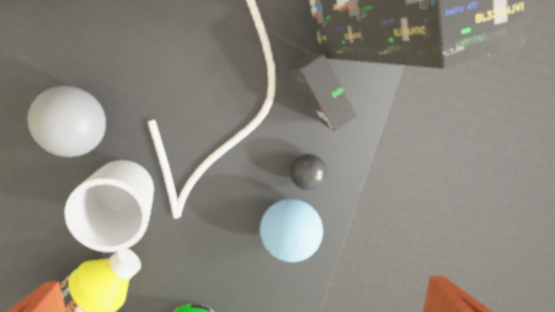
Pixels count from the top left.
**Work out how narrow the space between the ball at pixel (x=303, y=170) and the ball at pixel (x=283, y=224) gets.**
1.3 cm

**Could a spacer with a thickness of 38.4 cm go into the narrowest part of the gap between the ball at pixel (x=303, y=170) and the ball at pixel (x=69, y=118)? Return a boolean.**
false

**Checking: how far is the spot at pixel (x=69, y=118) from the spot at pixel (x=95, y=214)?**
10.9 cm

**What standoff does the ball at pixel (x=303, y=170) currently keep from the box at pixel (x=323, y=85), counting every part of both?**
3.3 cm

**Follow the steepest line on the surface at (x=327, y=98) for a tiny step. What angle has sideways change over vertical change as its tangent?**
90°

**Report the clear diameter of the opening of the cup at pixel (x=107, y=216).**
6.3 cm

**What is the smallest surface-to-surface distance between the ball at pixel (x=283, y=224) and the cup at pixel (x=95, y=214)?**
11.7 cm

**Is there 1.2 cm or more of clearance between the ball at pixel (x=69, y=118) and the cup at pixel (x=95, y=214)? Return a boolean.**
true

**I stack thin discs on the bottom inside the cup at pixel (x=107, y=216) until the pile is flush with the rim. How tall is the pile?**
6.8 cm

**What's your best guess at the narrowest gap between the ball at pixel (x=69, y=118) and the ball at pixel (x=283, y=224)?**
18.3 cm

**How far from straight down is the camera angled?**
19°

